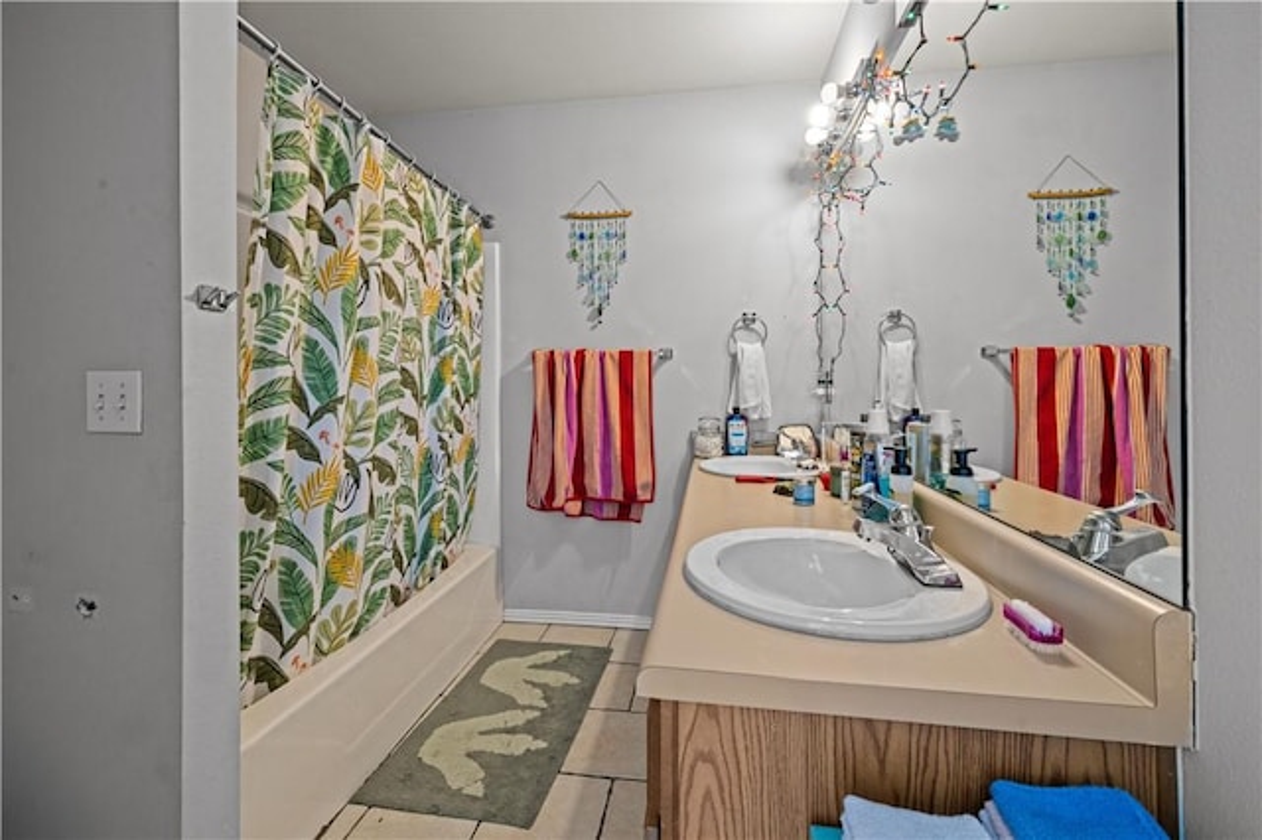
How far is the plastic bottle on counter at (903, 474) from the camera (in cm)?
133.0
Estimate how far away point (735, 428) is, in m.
2.373
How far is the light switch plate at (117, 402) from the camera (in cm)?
101.2
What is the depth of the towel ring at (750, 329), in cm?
249.2
